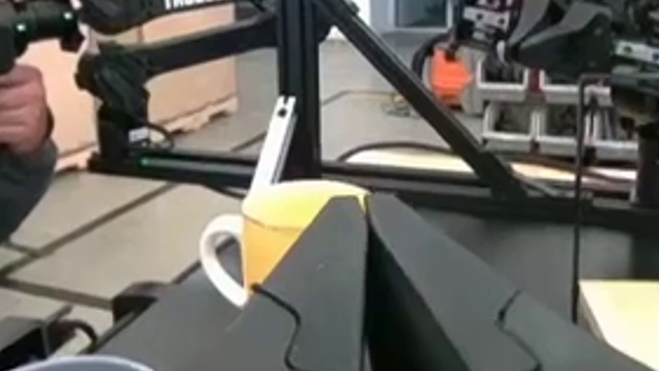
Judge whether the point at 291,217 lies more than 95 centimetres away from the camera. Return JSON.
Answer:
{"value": false}
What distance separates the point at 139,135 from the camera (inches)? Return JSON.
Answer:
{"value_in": 36.0}
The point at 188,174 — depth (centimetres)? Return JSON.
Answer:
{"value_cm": 89.4}
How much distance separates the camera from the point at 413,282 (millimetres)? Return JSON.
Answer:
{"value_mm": 79}
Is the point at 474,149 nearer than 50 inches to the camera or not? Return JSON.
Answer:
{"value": true}
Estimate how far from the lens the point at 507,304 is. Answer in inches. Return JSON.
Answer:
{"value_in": 2.9}
